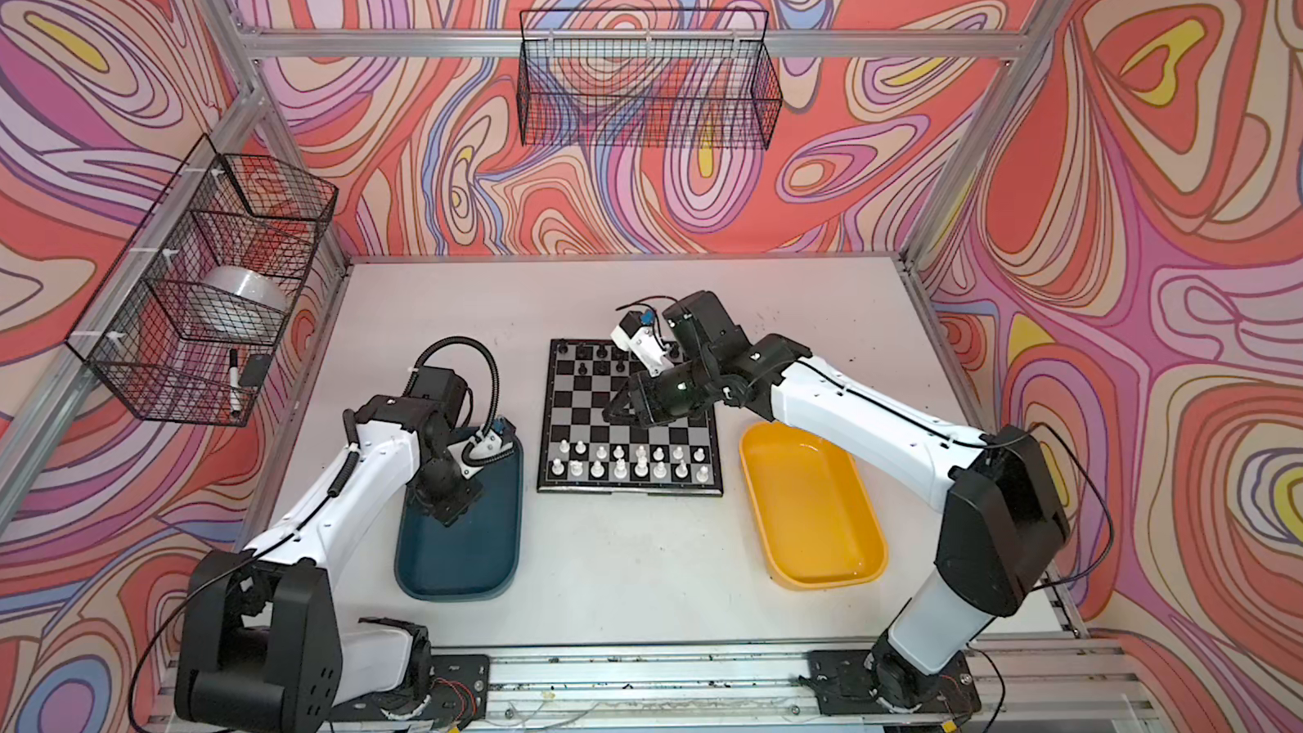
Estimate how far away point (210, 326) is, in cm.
74.6
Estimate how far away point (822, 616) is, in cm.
82.0
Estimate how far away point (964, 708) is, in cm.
73.1
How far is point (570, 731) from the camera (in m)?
0.721
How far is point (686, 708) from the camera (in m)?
0.740
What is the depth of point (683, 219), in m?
1.220
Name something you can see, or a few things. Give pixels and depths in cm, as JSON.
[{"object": "silver tape roll", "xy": [234, 290], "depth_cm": 74.5}, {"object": "yellow plastic tray", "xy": [818, 523], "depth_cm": 89.7}]
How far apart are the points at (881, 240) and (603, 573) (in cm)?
89.5
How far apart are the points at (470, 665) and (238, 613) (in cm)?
38.6
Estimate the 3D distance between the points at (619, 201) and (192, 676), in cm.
95.8
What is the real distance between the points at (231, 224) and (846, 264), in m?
1.107
